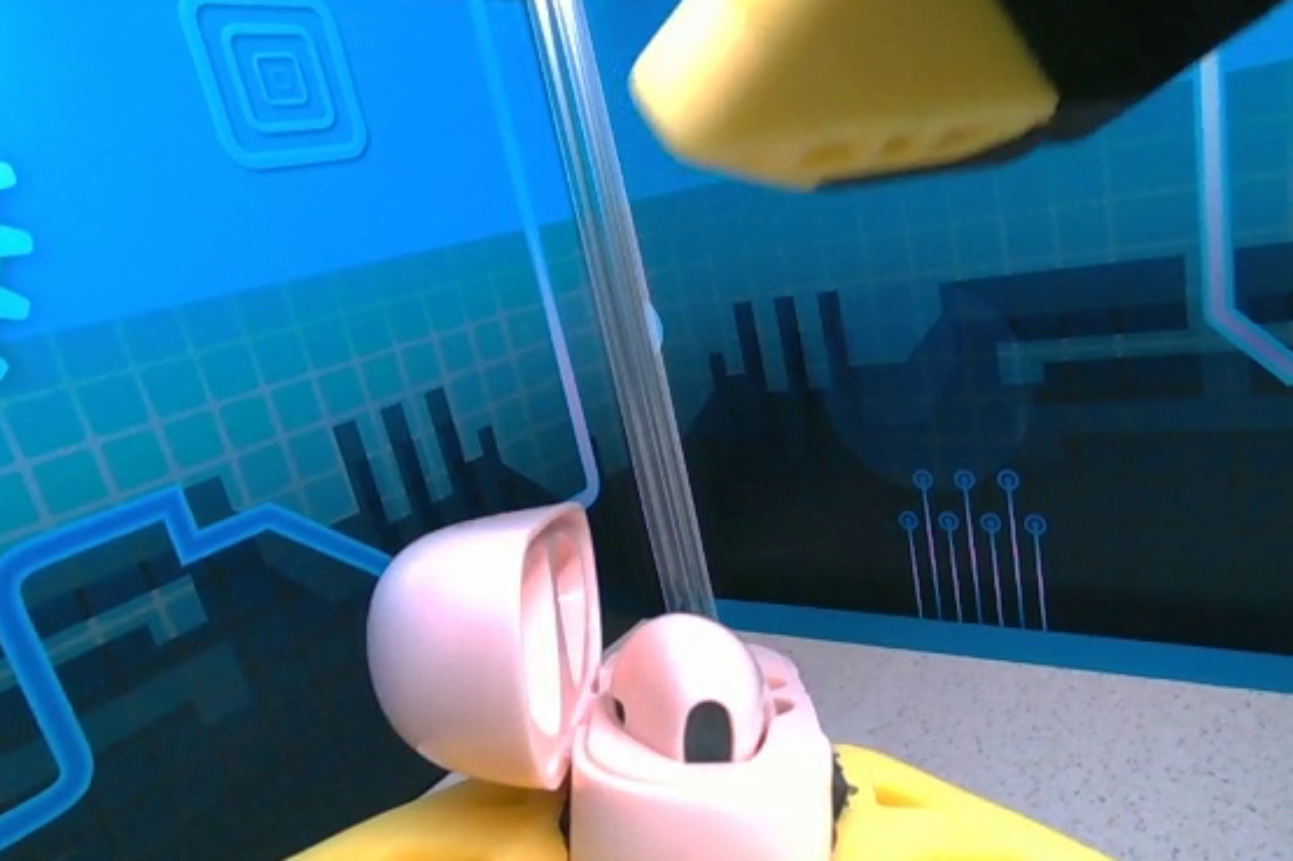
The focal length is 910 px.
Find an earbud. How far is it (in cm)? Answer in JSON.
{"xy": [685, 677], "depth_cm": 6.8}
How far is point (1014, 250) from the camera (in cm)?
67.6
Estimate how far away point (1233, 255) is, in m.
0.597
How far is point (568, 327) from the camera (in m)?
0.846
